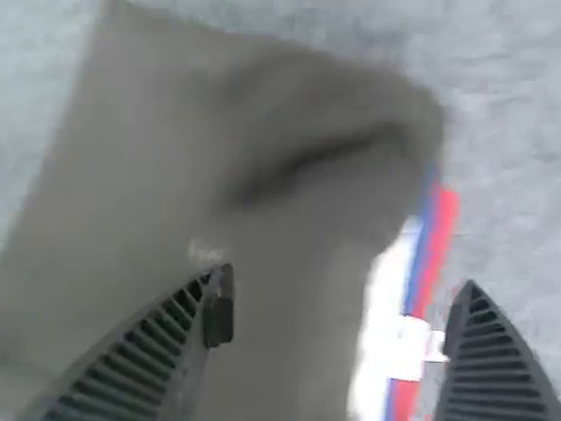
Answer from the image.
**Question:** I need to know: is pixel (73, 146) over 0.6 m from the camera?
**Answer:** nope

**Question:** I need to know: is pixel (254, 313) over 0.2 m from the camera?
**Answer:** yep

**Question:** I need to know: is pixel (539, 329) over 0.7 m from the camera?
**Answer:** nope

